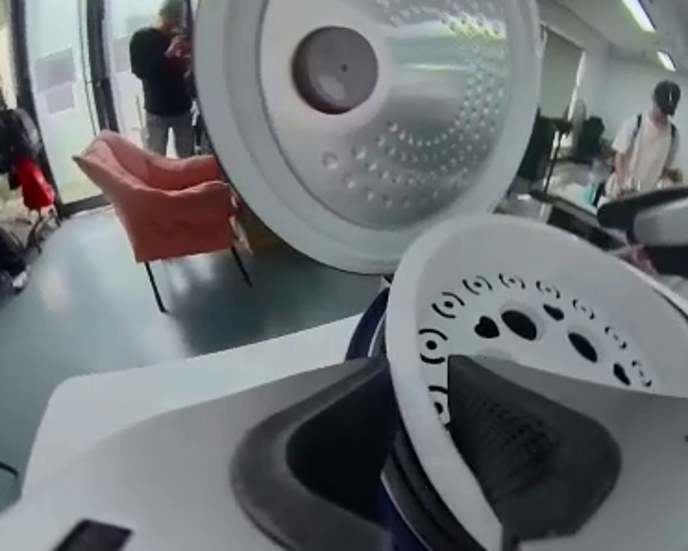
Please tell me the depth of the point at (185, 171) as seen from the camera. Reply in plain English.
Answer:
Estimated at 1.6 m.
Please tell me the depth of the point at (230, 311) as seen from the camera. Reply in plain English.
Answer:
Estimated at 1.5 m.
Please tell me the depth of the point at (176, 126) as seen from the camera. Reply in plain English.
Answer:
Estimated at 1.8 m.
